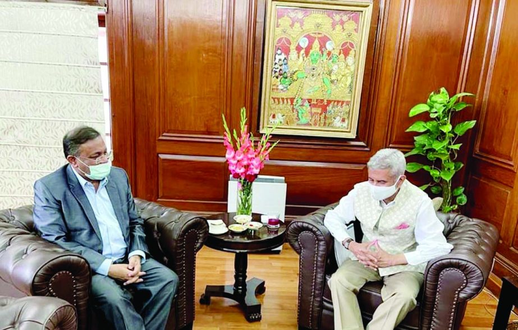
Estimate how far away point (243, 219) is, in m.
2.148
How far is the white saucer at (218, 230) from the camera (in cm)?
201.0
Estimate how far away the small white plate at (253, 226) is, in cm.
210.7
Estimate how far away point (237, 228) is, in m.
2.043
